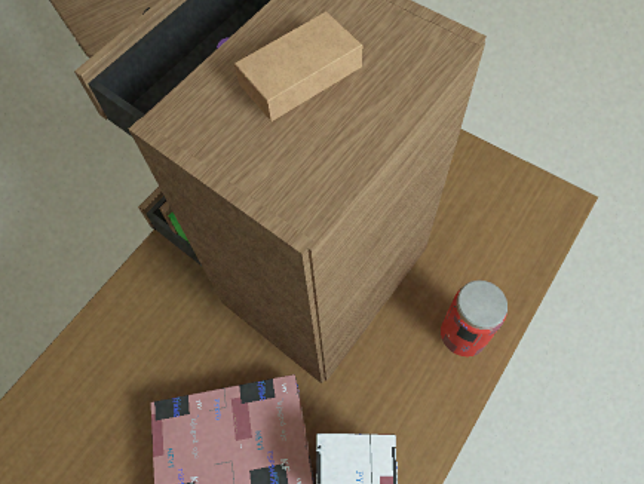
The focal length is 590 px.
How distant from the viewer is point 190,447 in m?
0.820

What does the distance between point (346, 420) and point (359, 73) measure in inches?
21.17

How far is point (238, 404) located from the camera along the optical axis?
841mm

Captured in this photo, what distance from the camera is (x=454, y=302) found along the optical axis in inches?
32.43

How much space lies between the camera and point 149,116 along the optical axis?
53.4 centimetres

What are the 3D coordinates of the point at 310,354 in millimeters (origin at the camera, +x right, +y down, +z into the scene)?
(-16, 142, 784)

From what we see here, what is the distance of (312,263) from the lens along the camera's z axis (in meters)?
0.500

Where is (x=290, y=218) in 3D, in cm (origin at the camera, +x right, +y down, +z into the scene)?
(-2.7, -1.9, 48.6)

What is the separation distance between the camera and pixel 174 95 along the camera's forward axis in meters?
0.543

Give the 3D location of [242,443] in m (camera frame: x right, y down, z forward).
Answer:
(-0.107, 0.265, 0.821)

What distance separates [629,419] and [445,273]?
3.709 feet

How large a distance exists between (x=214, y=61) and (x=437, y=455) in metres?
0.620

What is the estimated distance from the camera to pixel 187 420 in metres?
0.834

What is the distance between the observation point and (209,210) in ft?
1.831

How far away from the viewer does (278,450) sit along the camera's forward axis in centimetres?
81.6
